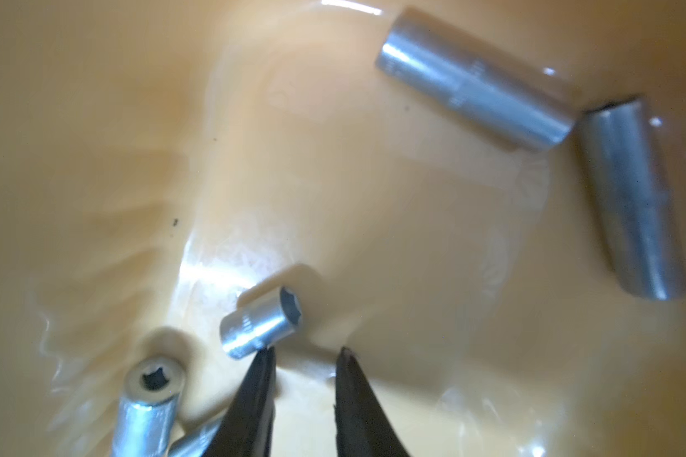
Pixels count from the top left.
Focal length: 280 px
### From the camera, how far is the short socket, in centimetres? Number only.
8.8

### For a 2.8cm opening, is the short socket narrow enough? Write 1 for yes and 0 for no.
1

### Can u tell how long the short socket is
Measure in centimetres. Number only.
3.0

